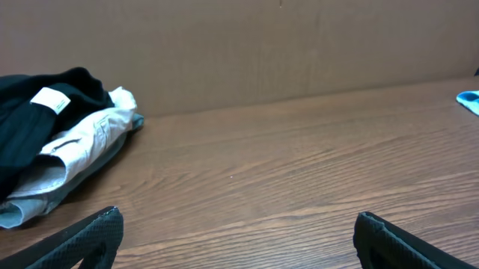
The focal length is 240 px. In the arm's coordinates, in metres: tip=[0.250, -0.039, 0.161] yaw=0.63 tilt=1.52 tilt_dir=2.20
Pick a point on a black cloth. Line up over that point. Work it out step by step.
Black cloth: pixel (31, 122)
Going straight down, the gripper lands: below the image
Offset right in the image ≈ -0.242 m
Offset up in the image ≈ 0.182 m
Image right, in the arm's axes = (cos(yaw), sin(yaw)) = (cos(0.63), sin(0.63)) = (0.808, 0.589)
Image up, in the arm's axes = (-sin(yaw), cos(yaw)) = (-0.589, 0.808)
Move = offset right × image right + offset up × image up = -0.242 × (0.808, 0.589) + 0.182 × (-0.589, 0.808) = (-0.303, 0.005) m
Target = tip + move = (0.250, -0.039) + (-0.303, 0.005) = (-0.053, -0.034) m
Distance to move = √((-0.303)² + 0.005²) = 0.303 m
Lined up to begin with (within 0.02 m)? 0.303 ≥ 0.02, so no
